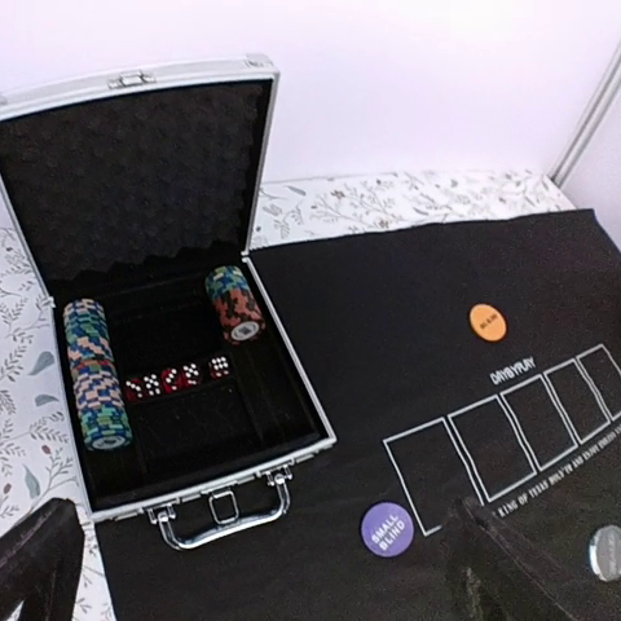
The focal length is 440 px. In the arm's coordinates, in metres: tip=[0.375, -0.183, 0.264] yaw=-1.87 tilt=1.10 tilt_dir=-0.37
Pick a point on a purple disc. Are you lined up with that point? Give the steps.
Purple disc: pixel (386, 524)
Spot straight below the gripper: (217, 572)
Error right in the picture ≈ 0.139 m
Error up in the picture ≈ 0.038 m
Picture right, in the arm's axes = (cos(yaw), sin(yaw)) = (cos(-1.87), sin(-1.87)) = (-0.295, -0.956)
Picture up, in the arm's axes = (-sin(yaw), cos(yaw)) = (0.956, -0.295)
Move = error right * picture right + error up * picture up = 0.139 * (-0.295, -0.956) + 0.038 * (0.956, -0.295) = (-0.005, -0.144) m
Goal = tip + move = (0.375, -0.183) + (-0.005, -0.144) = (0.370, -0.327) m
Length of the move = sqrt((-0.005)^2 + (-0.144)^2) = 0.144 m
Lined up (within 0.02 m)? 0.144 >= 0.02, so no
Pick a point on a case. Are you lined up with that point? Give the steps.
Case: pixel (127, 171)
Spot straight below the gripper: (217, 572)
Error right in the picture ≈ -0.092 m
Error up in the picture ≈ 0.260 m
Picture right, in the arm's axes = (cos(yaw), sin(yaw)) = (cos(-1.87), sin(-1.87)) = (-0.295, -0.956)
Picture up, in the arm's axes = (-sin(yaw), cos(yaw)) = (0.956, -0.295)
Move = error right * picture right + error up * picture up = -0.092 * (-0.295, -0.956) + 0.260 * (0.956, -0.295) = (0.276, 0.011) m
Goal = tip + move = (0.375, -0.183) + (0.276, 0.011) = (0.651, -0.172) m
Length of the move = sqrt(0.276^2 + 0.011^2) = 0.276 m
Lined up (within 0.02 m)? 0.276 >= 0.02, so no
